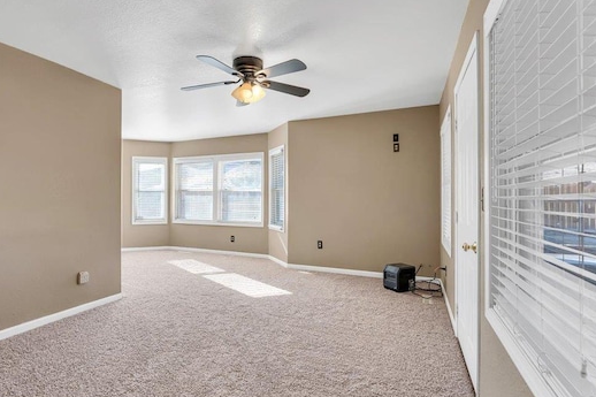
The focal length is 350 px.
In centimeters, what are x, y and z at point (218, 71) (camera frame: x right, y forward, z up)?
(-81, 347, 128)

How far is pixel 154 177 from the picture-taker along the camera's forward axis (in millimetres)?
7643

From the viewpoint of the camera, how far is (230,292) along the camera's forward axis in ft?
14.3

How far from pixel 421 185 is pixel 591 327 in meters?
4.38

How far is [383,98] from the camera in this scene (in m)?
4.64

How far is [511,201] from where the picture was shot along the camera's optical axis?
1.58 metres

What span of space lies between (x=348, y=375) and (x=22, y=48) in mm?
3749

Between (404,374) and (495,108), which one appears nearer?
(495,108)

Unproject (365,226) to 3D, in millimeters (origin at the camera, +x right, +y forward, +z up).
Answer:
(993, 5401, -413)

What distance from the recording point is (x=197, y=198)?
755 cm

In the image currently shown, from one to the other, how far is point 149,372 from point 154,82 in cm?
294

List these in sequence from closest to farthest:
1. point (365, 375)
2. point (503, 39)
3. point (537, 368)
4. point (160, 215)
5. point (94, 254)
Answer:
point (537, 368), point (503, 39), point (365, 375), point (94, 254), point (160, 215)

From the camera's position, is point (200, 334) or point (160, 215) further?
point (160, 215)

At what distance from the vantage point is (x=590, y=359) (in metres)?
0.87

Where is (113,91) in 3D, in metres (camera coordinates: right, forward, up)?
(-2.16, 3.91, 1.25)

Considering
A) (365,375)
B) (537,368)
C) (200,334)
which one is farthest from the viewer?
(200,334)

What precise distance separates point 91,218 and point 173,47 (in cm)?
206

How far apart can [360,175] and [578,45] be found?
4545 millimetres

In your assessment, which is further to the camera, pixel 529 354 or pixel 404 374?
pixel 404 374

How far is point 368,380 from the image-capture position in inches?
92.2

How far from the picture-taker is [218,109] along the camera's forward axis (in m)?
5.04

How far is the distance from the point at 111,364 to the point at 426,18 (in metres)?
3.36

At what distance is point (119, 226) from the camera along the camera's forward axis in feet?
13.2
